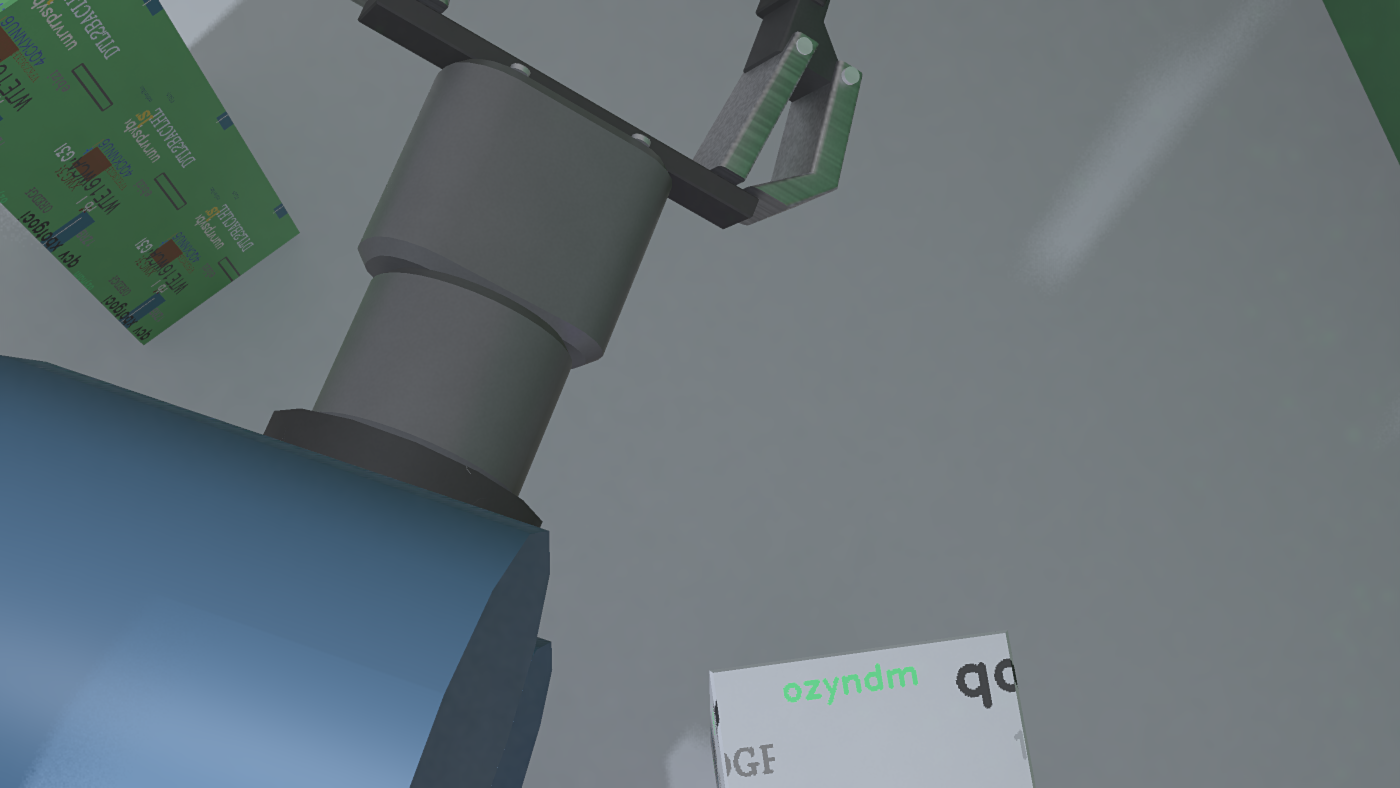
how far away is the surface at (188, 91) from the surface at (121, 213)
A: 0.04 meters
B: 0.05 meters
B

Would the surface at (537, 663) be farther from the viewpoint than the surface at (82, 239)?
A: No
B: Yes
A

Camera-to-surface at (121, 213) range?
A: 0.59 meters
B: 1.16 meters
A

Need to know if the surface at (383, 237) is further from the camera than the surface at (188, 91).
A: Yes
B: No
B

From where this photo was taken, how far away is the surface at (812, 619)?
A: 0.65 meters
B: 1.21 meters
A

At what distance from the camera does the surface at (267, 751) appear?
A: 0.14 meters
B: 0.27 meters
B

